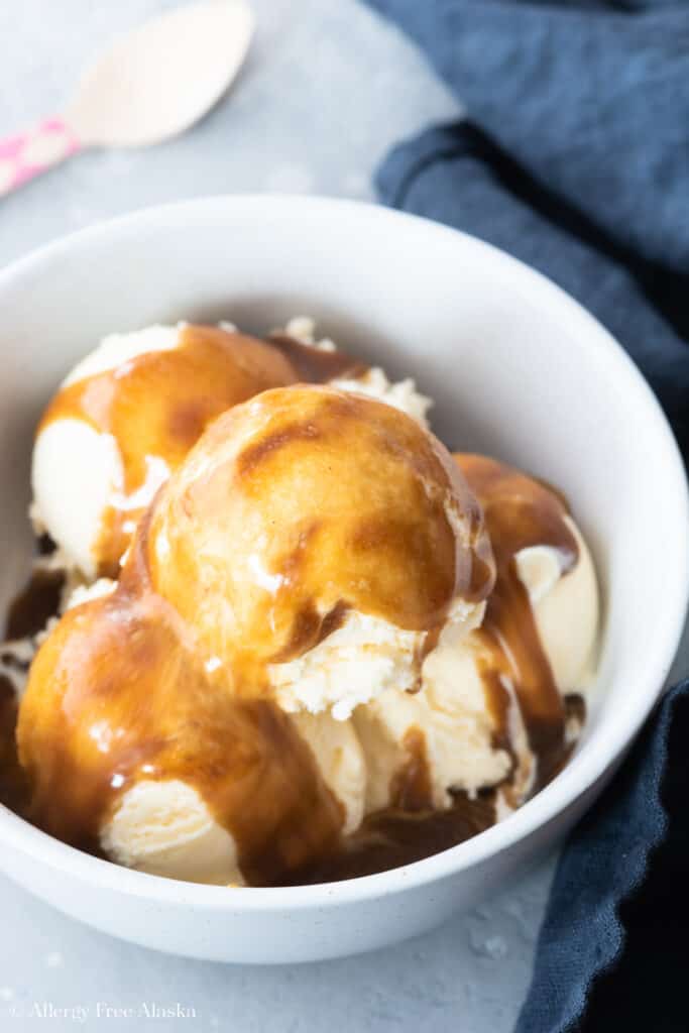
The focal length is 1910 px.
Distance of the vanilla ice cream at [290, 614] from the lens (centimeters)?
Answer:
about 29.0 cm
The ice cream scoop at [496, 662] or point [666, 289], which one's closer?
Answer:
the ice cream scoop at [496, 662]
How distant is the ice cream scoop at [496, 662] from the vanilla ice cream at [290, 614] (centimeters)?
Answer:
about 5.0 cm
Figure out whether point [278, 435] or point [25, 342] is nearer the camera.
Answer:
point [278, 435]
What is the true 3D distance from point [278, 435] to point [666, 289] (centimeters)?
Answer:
about 15.1 cm
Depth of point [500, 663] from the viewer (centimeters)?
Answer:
about 32.6 cm
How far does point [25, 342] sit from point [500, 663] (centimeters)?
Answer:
about 10.8 cm
